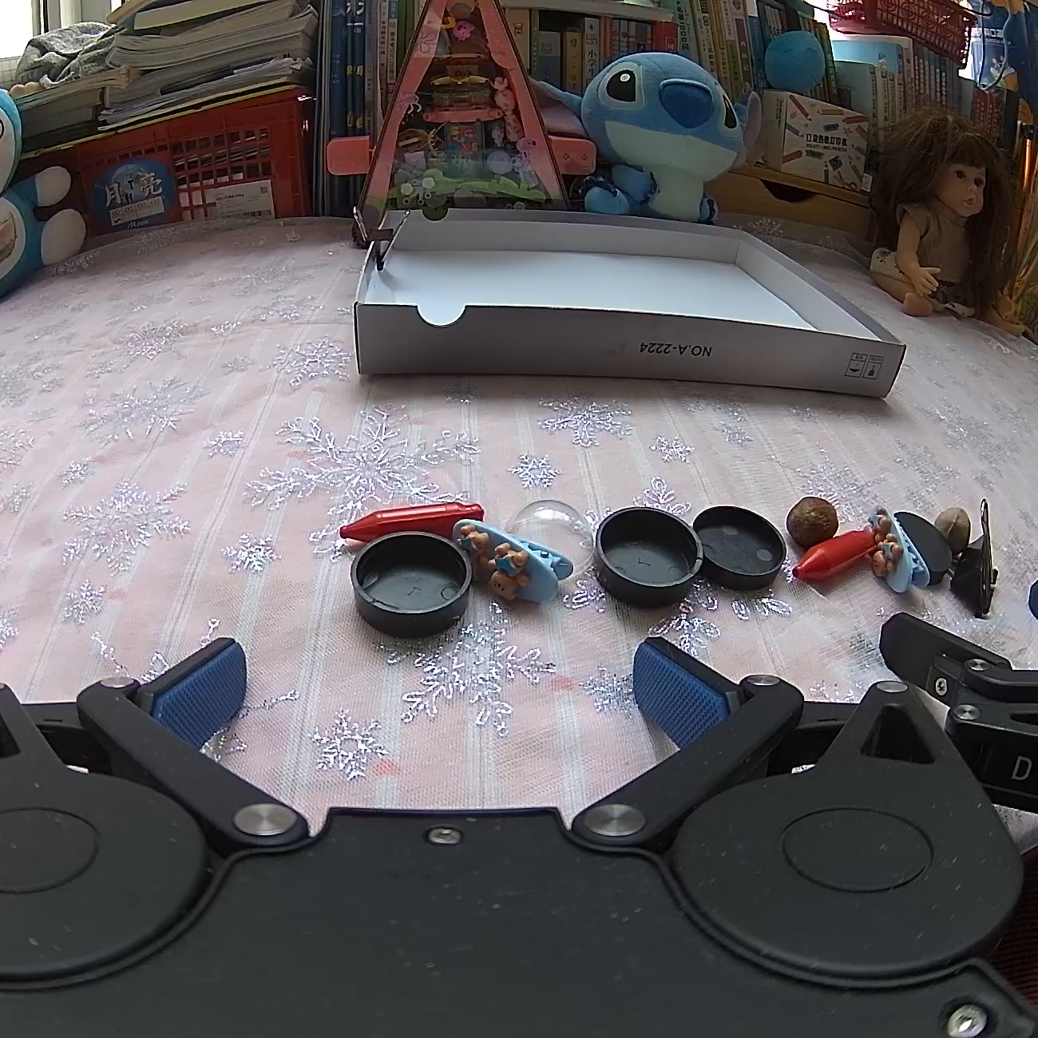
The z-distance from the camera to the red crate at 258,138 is 0.469 m.
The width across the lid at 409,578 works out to 0.034 m.
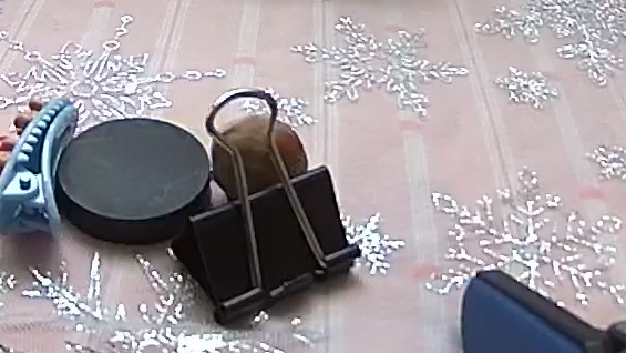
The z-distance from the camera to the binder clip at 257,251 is 0.159 m.
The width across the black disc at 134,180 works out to 0.032 m.
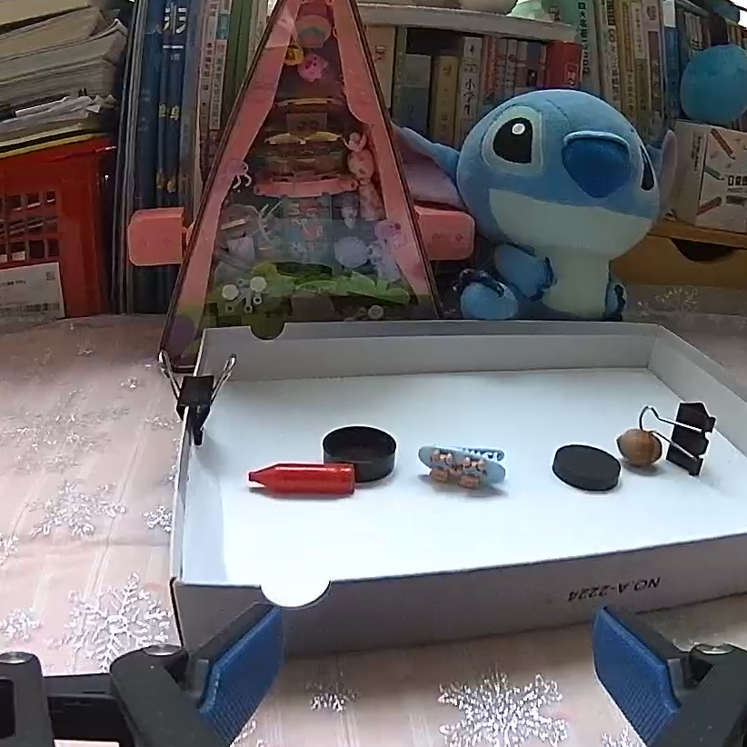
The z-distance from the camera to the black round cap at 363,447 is 0.311 m.
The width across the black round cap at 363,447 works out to 0.033 m.
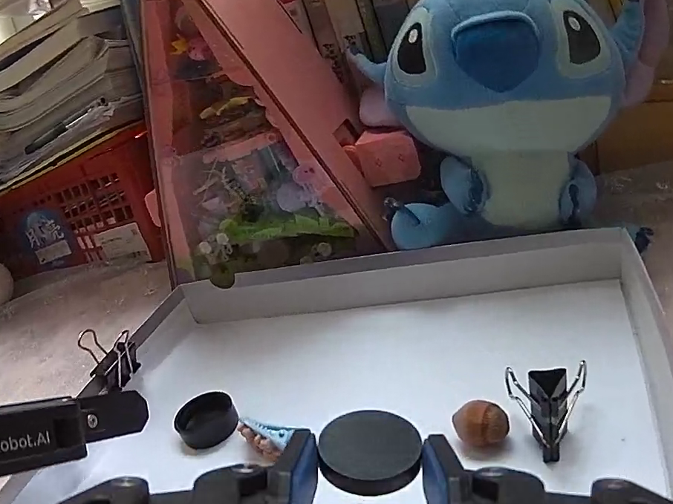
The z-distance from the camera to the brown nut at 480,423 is 0.219 m.
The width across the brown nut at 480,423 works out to 0.024 m.
